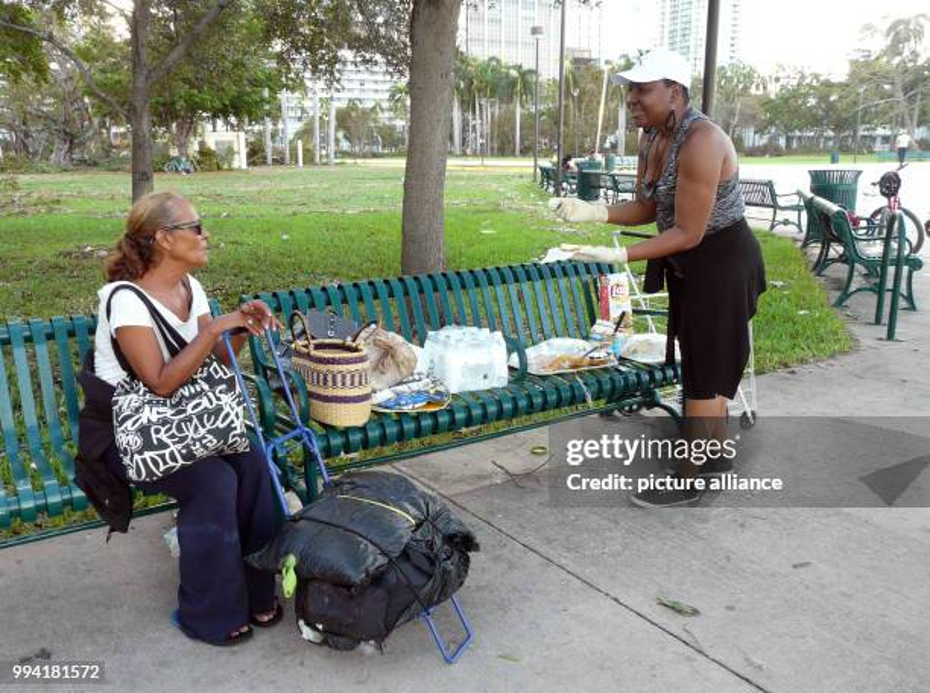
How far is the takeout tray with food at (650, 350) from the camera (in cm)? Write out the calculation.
Edge pixels: (621, 353), (679, 350)
Physical size ≈ 29.9 cm
Size in pixels = √((679 − 621)² + (353 − 350)²) = 58 px
Focal length ≈ 870 px
Distance = focal length × physical size ÷ size in pixels = 870 × 29.9 ÷ 58 = 448.5 cm
